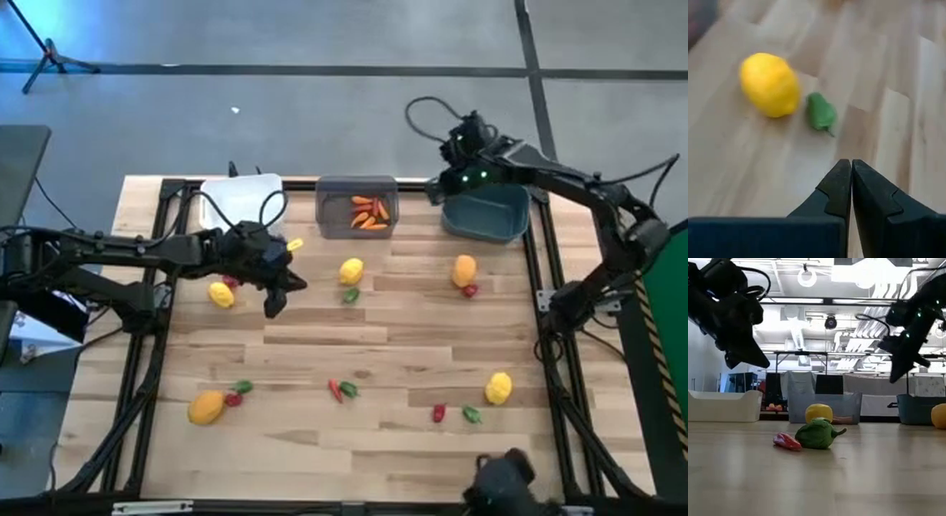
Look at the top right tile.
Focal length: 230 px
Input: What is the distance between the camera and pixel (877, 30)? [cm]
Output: 35.2cm.
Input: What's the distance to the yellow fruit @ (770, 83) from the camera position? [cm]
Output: 20.3cm.
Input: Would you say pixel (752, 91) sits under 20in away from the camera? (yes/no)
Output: Yes.
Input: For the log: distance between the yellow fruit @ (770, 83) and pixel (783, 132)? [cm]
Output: 5.3cm.
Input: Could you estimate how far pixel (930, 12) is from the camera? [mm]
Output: 420mm.
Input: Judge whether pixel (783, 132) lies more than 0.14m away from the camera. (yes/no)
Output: Yes.
